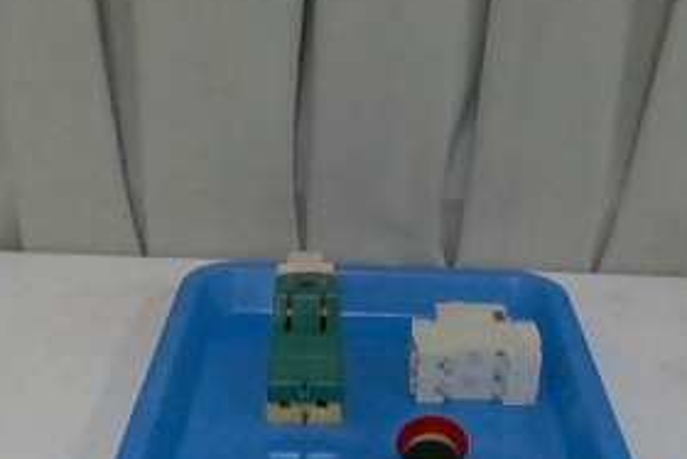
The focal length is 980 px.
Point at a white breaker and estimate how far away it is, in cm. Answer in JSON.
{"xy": [477, 354], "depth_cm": 57.6}
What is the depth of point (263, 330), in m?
0.662
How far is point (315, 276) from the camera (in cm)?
64.0
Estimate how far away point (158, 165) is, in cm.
69.6
